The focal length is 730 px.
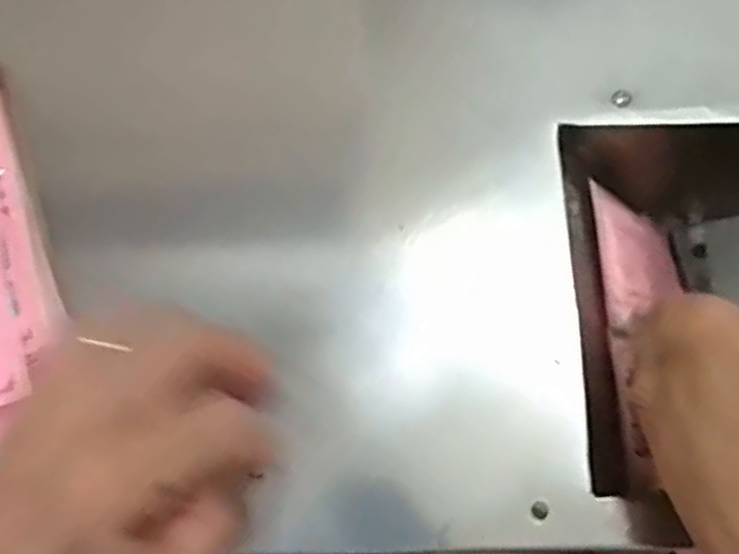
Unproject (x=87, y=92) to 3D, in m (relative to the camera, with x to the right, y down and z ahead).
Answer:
(-0.190, -0.126, 0.493)

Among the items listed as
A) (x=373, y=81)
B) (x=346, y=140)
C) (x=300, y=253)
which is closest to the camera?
(x=373, y=81)

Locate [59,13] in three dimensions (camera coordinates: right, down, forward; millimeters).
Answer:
(-183, -156, 431)

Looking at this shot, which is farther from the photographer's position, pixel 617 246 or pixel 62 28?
pixel 62 28

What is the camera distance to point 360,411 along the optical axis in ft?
2.13

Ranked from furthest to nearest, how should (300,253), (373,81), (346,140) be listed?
(300,253) > (346,140) > (373,81)

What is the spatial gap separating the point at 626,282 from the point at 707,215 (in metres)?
0.15

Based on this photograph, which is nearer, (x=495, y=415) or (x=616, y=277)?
(x=616, y=277)

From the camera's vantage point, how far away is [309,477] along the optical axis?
656mm

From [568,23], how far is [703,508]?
32.1 centimetres

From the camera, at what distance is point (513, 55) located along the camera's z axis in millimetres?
487

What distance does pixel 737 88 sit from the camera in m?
0.45

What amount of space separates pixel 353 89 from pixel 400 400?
27.3 centimetres

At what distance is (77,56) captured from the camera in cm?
46.4

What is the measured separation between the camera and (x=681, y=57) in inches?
17.93

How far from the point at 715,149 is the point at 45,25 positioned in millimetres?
423

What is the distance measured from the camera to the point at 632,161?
464 millimetres

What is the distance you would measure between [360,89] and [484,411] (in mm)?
290

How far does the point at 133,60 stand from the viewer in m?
0.48

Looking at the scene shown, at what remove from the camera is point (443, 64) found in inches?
19.64

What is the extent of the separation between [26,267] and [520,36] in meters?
0.34

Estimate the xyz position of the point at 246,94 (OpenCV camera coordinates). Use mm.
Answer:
(-90, -136, 539)
